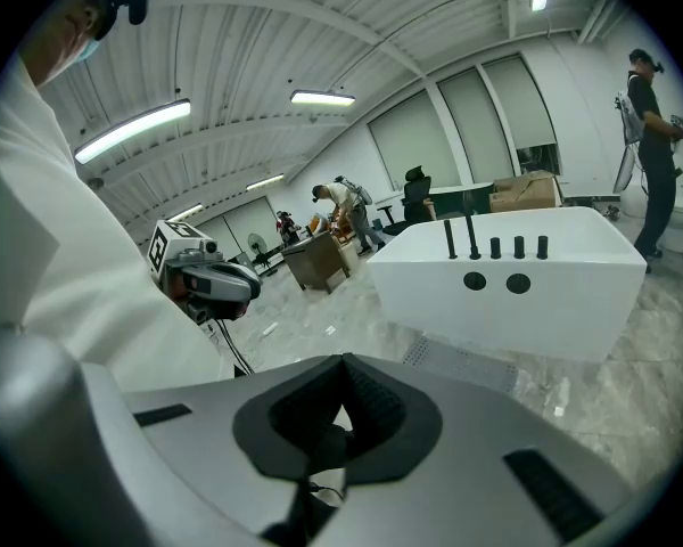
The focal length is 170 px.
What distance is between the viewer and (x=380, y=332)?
4.336 ft

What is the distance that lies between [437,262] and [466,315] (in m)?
0.35

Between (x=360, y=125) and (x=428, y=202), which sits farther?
(x=360, y=125)

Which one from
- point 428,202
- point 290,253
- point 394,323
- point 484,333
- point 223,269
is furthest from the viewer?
point 290,253

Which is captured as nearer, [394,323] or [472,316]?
[472,316]

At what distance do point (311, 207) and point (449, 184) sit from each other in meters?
4.41

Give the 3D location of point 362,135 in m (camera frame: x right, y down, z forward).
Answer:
(0.482, -3.197, 3.343)

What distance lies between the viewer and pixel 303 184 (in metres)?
5.50

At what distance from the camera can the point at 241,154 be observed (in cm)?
279.0

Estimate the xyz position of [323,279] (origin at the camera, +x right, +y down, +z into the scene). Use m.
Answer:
(-0.235, 0.084, 2.290)

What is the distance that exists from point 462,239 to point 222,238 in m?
6.08

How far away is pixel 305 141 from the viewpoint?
3.61 metres

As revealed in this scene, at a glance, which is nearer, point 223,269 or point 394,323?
point 223,269

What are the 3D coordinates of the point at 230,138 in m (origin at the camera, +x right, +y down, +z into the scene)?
(-1.681, -2.038, 1.947)

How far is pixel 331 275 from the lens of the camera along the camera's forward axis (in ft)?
7.81

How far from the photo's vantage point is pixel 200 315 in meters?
0.22

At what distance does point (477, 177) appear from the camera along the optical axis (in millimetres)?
2459

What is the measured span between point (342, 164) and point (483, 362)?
4.87m

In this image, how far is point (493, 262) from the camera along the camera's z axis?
58.7cm

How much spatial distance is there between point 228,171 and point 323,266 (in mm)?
3316

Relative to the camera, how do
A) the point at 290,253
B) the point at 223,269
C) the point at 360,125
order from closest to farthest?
the point at 223,269
the point at 290,253
the point at 360,125

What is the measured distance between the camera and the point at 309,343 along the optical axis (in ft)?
5.11

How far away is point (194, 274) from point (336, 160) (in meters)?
5.04
